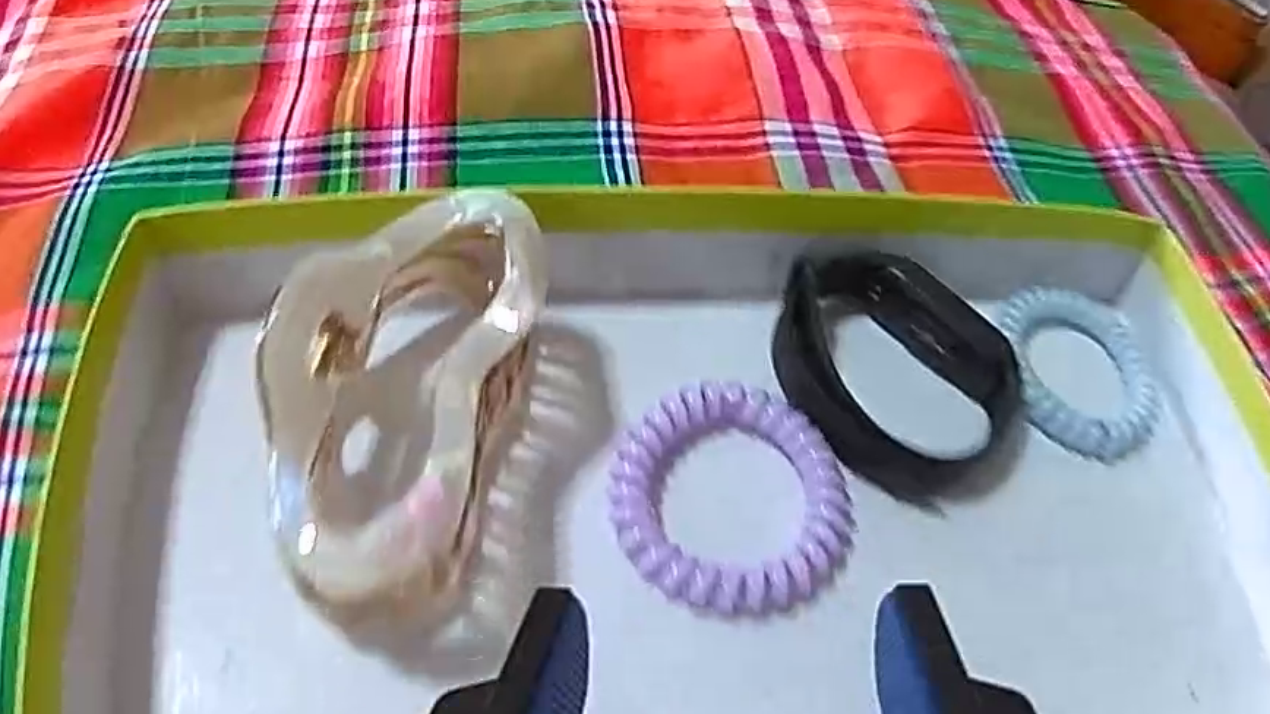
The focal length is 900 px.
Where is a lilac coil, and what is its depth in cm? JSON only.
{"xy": [727, 590], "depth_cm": 17.7}
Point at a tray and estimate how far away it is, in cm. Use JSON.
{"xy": [1175, 603], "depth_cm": 20.3}
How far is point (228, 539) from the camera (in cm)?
16.3
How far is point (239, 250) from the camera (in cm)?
18.3
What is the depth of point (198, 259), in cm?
18.1
